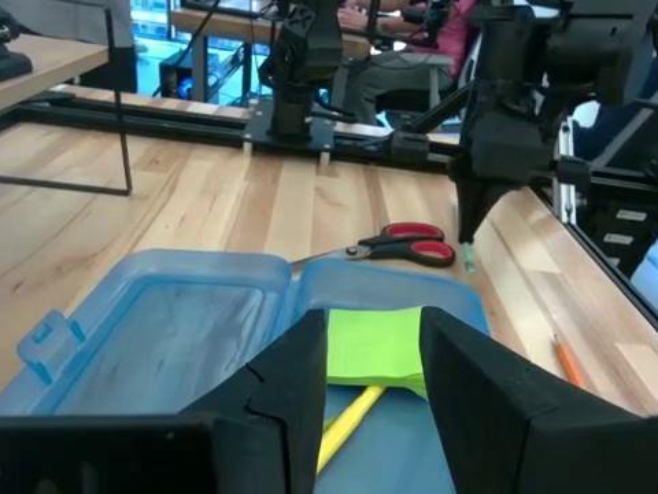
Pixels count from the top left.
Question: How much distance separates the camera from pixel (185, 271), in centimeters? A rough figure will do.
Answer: It's 36 centimeters away.

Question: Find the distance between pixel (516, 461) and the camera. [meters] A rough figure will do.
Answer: 0.06 meters.

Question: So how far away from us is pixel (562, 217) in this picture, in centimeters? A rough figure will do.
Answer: Somewhere near 57 centimeters.

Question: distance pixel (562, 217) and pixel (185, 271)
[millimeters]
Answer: Somewhere around 471 millimeters.

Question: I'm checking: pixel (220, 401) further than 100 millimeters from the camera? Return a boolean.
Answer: False

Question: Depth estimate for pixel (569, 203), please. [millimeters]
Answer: 579 millimeters, roughly.

